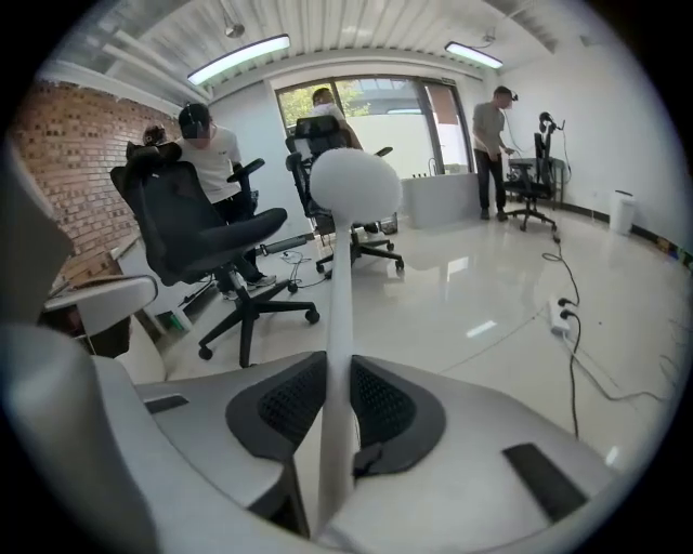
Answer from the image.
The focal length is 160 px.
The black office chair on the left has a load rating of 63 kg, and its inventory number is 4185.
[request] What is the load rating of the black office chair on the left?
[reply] 63 kg
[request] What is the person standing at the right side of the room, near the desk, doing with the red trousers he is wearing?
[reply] The trousers worn by that person are black, not red.
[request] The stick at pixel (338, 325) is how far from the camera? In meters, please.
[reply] The stick at pixel (338, 325) sits about 0.11 m away.
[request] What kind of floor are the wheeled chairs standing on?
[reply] A glossy, light-coloured floor
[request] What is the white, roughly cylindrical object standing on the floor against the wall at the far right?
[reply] A trash bin
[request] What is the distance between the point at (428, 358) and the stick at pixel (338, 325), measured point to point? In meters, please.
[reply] roughly 0.51 m
